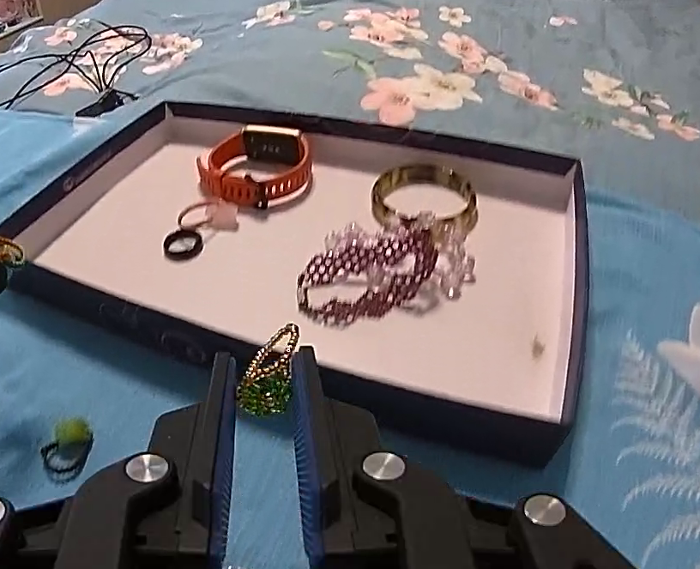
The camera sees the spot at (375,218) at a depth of 29.5cm.
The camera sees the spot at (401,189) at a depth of 31.6cm.
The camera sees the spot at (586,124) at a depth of 55.6cm.
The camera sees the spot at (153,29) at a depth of 96.9cm.
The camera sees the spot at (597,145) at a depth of 51.0cm.
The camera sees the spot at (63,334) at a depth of 23.2cm.
